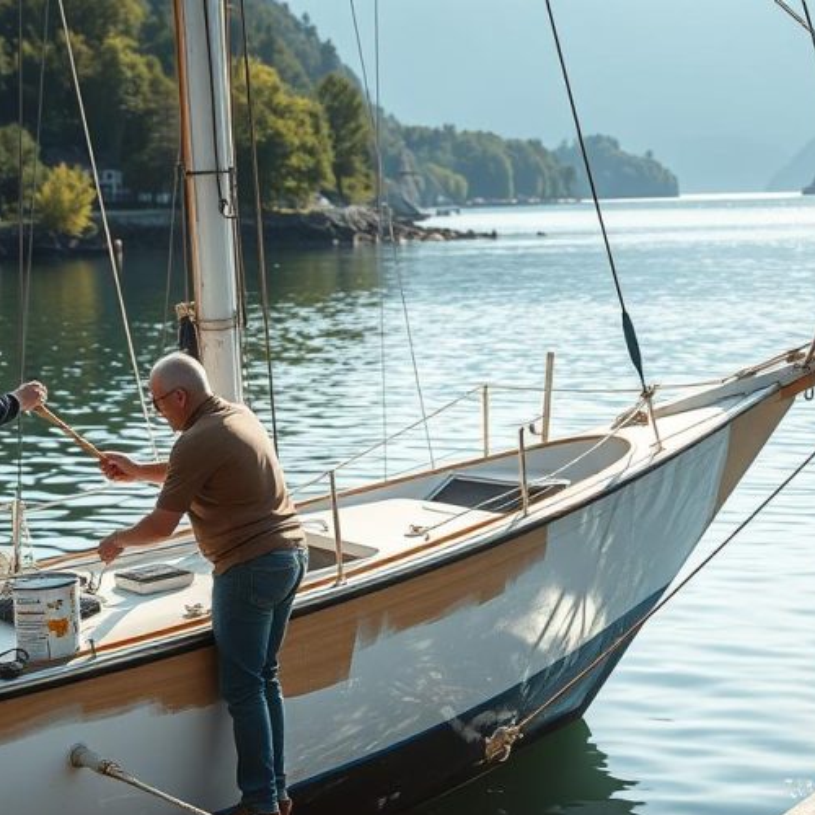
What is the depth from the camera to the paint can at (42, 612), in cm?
611.7
